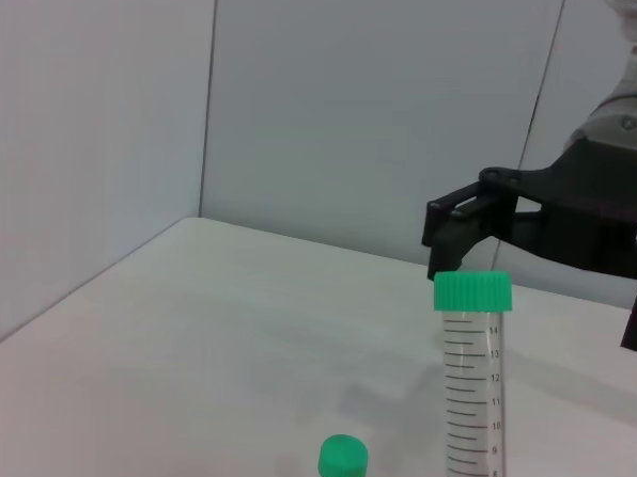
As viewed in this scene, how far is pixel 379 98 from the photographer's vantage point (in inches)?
31.33

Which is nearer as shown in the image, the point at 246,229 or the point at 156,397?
the point at 156,397

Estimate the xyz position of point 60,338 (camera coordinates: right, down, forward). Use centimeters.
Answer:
(-21.2, 8.3, 53.8)

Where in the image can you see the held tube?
(471,407)

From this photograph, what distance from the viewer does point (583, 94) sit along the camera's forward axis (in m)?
0.74

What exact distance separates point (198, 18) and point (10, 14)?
326 millimetres

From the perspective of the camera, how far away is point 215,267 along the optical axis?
0.72m

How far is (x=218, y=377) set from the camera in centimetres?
52.3

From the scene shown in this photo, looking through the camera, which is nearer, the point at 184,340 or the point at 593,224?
the point at 593,224

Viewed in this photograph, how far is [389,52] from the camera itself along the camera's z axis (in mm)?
778

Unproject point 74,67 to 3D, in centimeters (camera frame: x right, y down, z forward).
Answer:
(-20.1, -14.1, 54.4)

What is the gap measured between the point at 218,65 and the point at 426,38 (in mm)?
260

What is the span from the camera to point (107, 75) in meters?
0.59

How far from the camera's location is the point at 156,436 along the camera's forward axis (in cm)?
44.5

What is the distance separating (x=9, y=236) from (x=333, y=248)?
0.41 meters

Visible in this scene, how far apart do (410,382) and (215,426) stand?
0.589 feet

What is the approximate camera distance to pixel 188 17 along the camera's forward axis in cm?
73.2

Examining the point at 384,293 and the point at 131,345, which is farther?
the point at 384,293
